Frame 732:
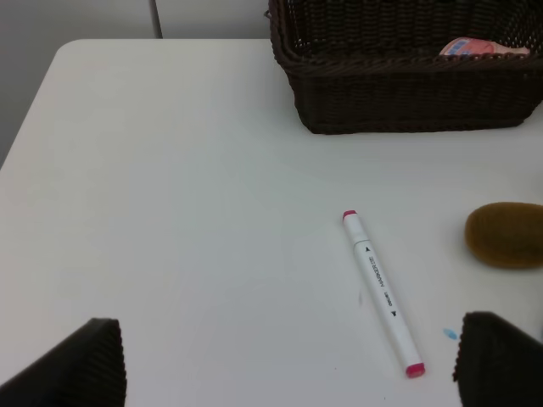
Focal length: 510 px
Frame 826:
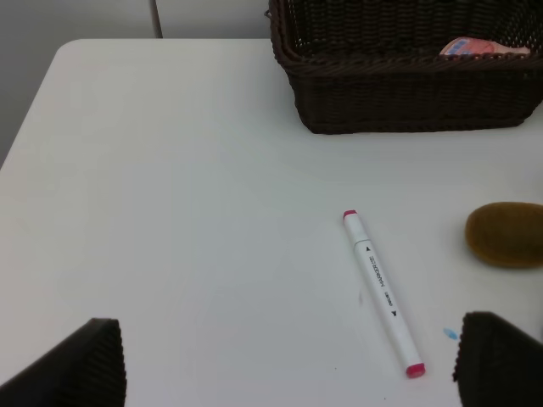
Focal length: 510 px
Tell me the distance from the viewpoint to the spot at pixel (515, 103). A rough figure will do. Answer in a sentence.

That's 21 in.

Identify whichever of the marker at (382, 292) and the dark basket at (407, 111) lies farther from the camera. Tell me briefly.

Looks like the dark basket.

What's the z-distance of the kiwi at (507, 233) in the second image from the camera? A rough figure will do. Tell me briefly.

About 17 in from the camera.

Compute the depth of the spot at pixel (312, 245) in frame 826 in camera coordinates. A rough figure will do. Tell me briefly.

18 in from the camera.

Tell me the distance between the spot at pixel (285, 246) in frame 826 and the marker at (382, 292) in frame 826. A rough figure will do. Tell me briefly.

About 4 in, straight-line.

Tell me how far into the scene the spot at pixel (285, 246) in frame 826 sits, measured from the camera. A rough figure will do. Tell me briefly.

Depth: 18 in.

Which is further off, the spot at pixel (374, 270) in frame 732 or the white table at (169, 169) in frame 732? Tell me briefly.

The white table at (169, 169) in frame 732, I'd say.

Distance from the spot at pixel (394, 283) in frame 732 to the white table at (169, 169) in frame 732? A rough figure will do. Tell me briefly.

Around 10 in, point to point.

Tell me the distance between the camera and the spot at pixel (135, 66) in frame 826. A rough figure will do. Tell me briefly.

Roughly 25 in.

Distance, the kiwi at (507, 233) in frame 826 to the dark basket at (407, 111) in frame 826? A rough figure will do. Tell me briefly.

Straight line: 6 in.

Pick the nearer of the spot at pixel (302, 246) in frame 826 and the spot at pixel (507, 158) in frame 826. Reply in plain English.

The spot at pixel (302, 246) in frame 826, by the look of it.

